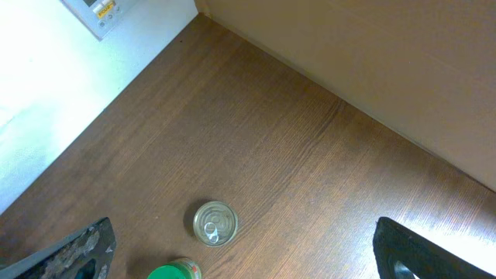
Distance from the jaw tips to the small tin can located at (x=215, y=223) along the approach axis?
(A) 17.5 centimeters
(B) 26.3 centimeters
(B)
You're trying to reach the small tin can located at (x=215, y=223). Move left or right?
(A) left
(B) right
(A)
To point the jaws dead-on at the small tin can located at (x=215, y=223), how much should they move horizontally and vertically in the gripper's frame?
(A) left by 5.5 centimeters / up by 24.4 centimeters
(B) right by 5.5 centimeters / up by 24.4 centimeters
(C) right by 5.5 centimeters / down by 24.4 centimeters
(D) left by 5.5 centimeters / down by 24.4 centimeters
(D)
